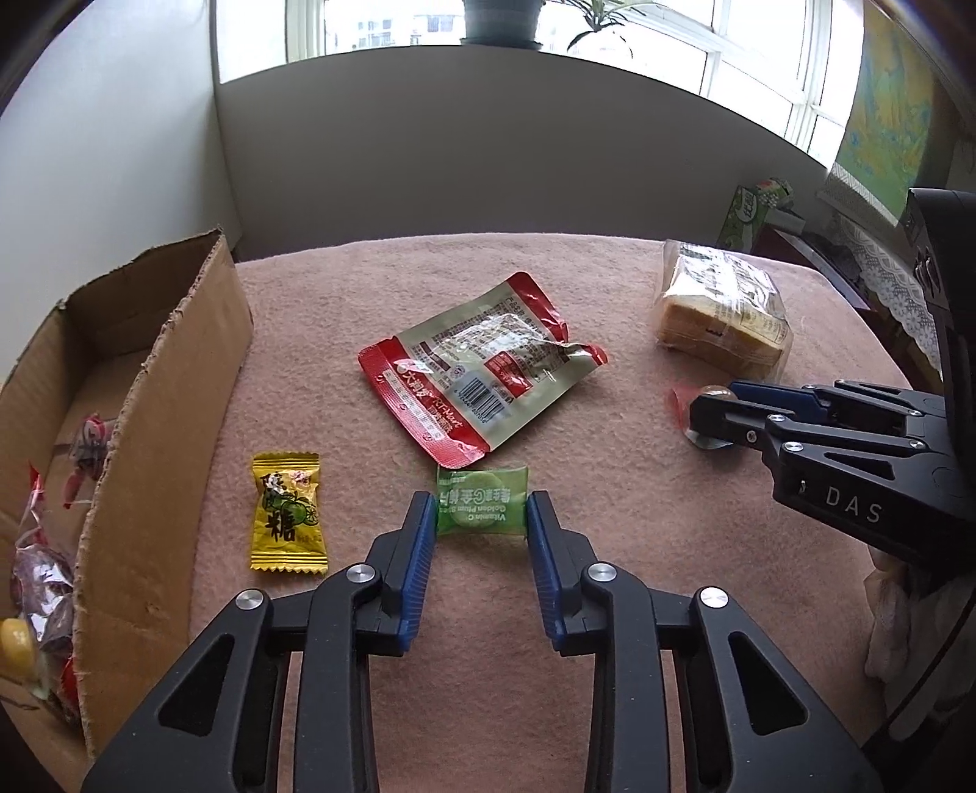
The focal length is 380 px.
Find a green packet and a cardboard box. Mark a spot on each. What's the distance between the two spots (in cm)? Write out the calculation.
Green packet: at (486, 502), depth ~ 11.8 cm
Cardboard box: at (188, 331), depth ~ 10.9 cm
Gap across the image ~ 12.8 cm
Depth gap = 11.8 - 10.9 = 0.9 cm
Total distance = sqrt(gap across the image**2 + depth gap**2) = sqrt(12.8**2 + 0.9**2) = 12.8 cm
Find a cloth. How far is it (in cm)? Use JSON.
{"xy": [479, 709], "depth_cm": 8.5}
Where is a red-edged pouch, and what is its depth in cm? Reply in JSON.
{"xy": [469, 376], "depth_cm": 16.1}
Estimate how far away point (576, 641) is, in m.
0.064
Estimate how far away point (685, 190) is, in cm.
65.7
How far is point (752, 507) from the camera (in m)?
0.132
